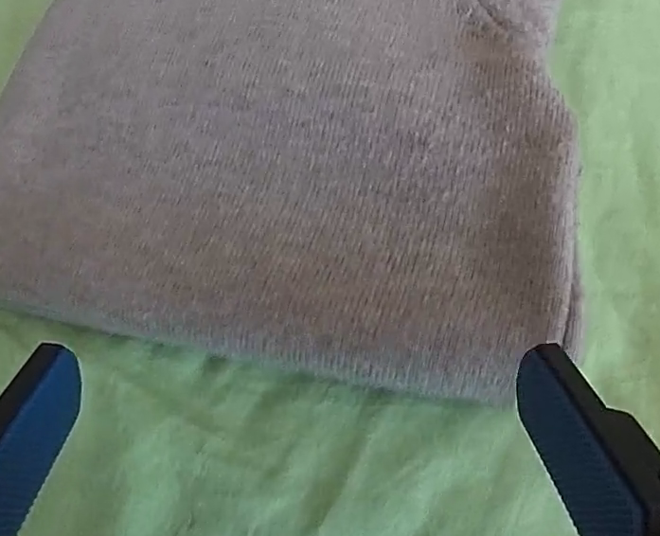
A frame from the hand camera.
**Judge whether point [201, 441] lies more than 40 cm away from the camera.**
nope

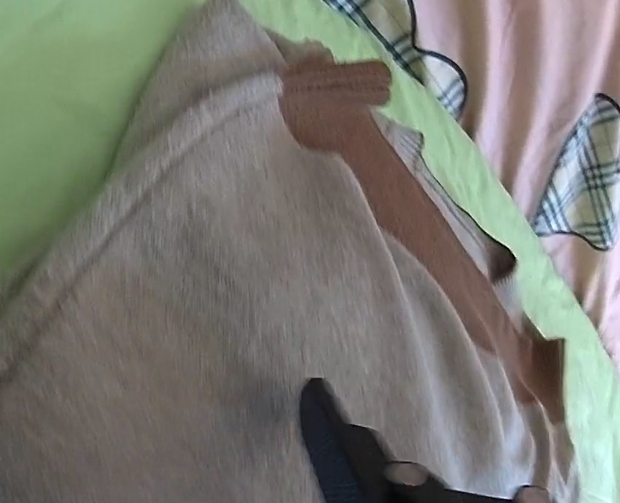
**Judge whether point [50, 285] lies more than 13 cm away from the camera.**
nope

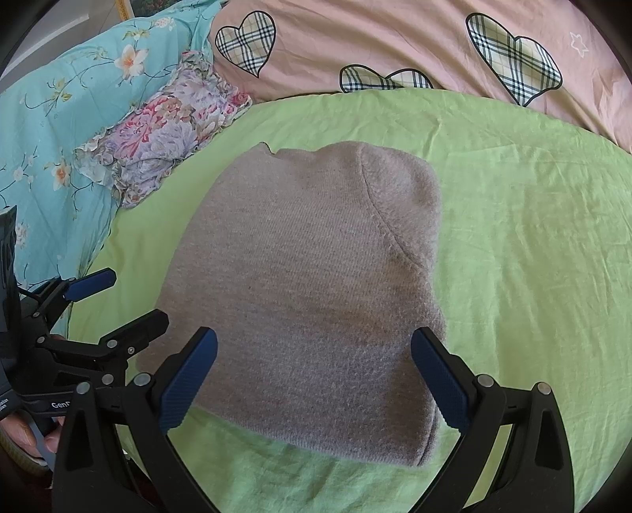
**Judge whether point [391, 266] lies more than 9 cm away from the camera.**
yep

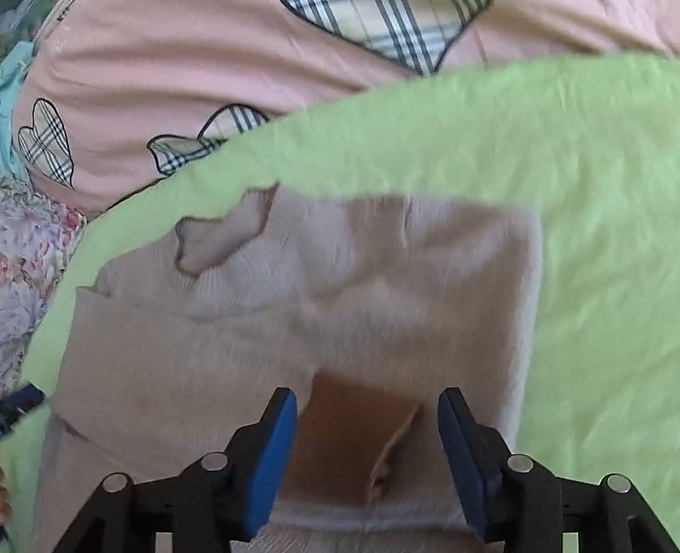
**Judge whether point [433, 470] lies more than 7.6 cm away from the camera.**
yep

